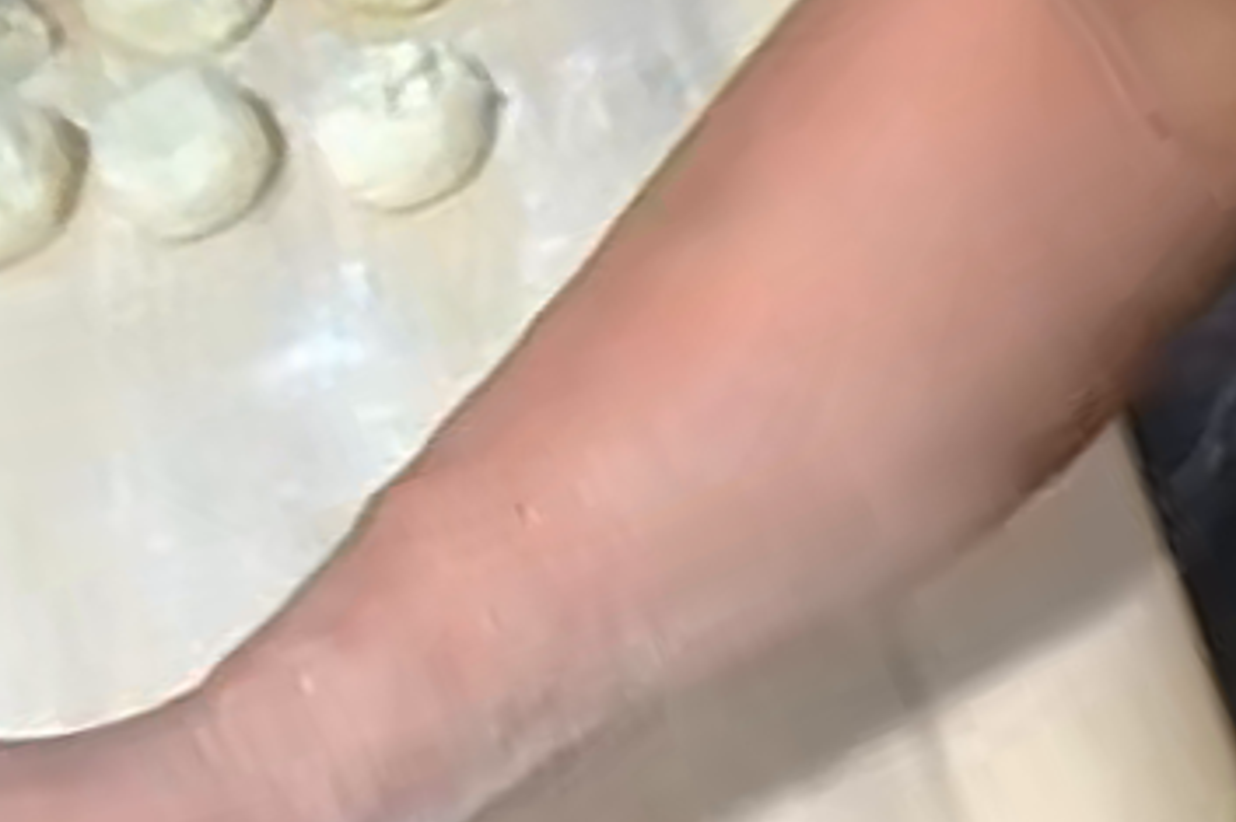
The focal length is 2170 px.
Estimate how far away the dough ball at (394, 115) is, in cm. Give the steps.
Endpoints: (310, 126), (498, 126)
Physical span: about 5.6 cm
Span in pixels = 498 - 310 = 188 px
Distance = focal length * physical span / span in pixels = 2170 * 5.6 / 188 = 64.6 cm
